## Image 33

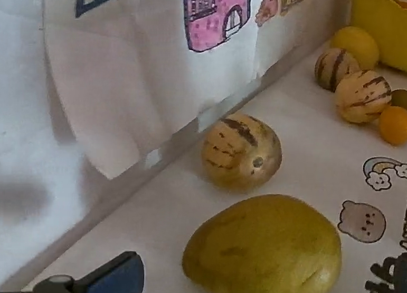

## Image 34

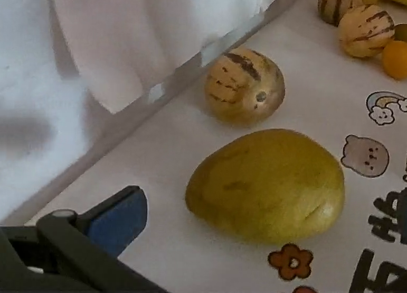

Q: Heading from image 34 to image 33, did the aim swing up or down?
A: Up
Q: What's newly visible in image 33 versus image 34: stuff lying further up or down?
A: Up
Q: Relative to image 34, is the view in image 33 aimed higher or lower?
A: Higher
